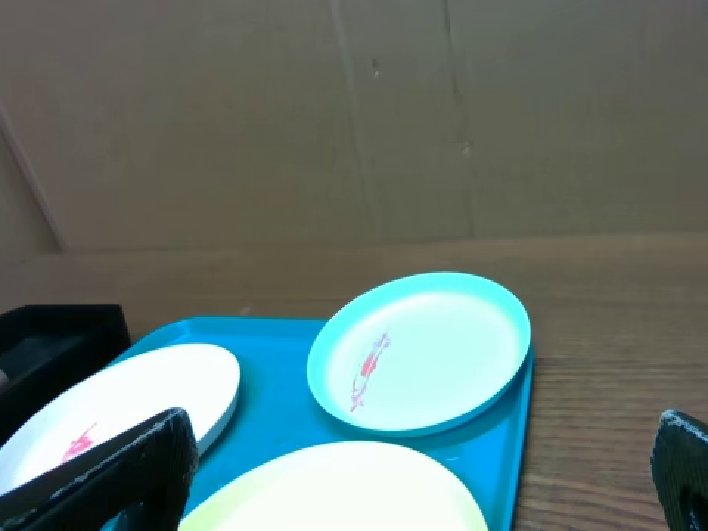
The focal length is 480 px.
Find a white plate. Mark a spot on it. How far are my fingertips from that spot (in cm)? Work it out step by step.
Where the fingertips would meet: at (420, 439), depth ≈ 9.5 cm
White plate: at (182, 375), depth ≈ 44.1 cm
Ahead = object depth − fingertip depth = 44.1 − 9.5 = 34.6 cm
Right of the fingertips ≈ -22.2 cm
Down from the fingertips ≈ 6.9 cm
Total distance = √(ahead² + right² + down²) = √(34.6² + (-22.2)² + 6.9²) = 41.7 cm
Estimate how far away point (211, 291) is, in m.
0.638
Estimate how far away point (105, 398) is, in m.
0.429
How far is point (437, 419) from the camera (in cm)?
33.0
